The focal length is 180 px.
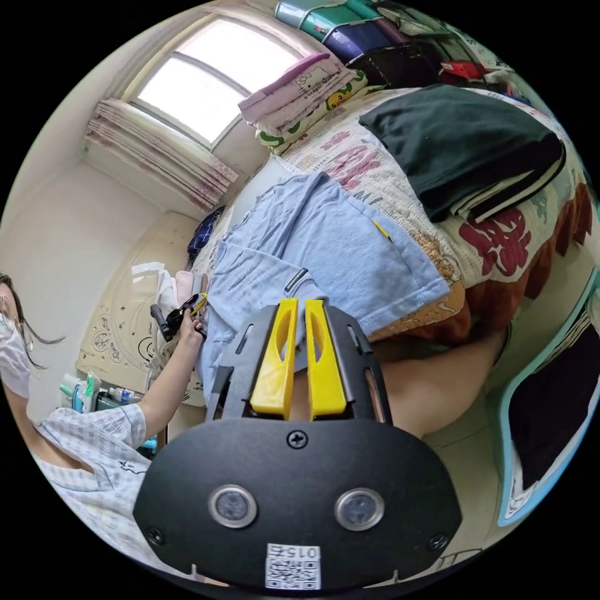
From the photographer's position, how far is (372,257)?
0.22 metres

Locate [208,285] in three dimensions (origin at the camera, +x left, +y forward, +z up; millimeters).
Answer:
(449, 784, 91)

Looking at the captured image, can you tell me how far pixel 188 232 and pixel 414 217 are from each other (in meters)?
2.30

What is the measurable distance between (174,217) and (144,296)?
1242mm

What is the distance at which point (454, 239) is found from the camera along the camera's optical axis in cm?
17.0

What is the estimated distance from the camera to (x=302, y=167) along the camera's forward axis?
1.981ft

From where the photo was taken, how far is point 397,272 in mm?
202

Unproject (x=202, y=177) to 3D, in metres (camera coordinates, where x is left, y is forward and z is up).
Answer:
(1.076, 1.460, 1.378)

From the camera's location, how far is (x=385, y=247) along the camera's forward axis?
0.702ft

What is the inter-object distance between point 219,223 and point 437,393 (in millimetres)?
1787

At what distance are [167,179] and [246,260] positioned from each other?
82.14 inches

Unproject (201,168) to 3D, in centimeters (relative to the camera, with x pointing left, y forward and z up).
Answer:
(105.7, 136.4, 143.7)

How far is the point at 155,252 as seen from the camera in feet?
4.50

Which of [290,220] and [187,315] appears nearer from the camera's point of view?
[290,220]

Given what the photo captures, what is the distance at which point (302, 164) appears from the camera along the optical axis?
621mm

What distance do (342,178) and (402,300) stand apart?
0.37 metres

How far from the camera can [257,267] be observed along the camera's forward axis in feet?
1.31

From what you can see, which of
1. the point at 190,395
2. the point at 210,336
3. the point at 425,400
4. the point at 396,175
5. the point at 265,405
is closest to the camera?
the point at 265,405

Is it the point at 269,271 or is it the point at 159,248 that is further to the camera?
the point at 159,248

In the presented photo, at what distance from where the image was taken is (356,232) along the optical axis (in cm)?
25.3

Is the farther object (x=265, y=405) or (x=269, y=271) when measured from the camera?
(x=269, y=271)

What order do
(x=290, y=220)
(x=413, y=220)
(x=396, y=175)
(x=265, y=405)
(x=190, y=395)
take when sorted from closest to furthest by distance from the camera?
(x=265, y=405) < (x=413, y=220) < (x=396, y=175) < (x=290, y=220) < (x=190, y=395)

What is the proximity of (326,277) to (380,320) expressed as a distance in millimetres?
104
